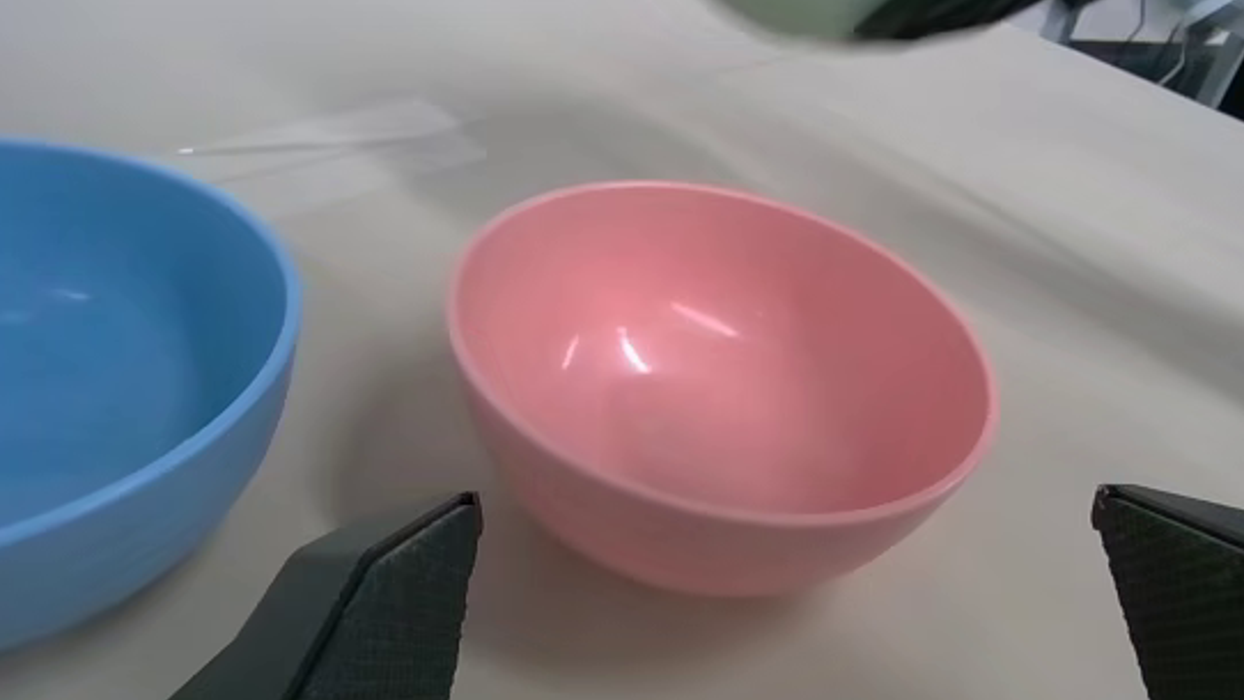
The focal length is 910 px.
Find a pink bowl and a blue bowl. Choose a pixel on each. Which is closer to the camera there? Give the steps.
Pink bowl: at (719, 379), depth ≈ 28.8 cm
Blue bowl: at (99, 366), depth ≈ 22.8 cm
Comparison: 22.8 < 28.8
Answer: blue bowl
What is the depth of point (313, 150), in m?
0.355
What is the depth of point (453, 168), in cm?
36.8
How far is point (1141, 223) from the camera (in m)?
0.485
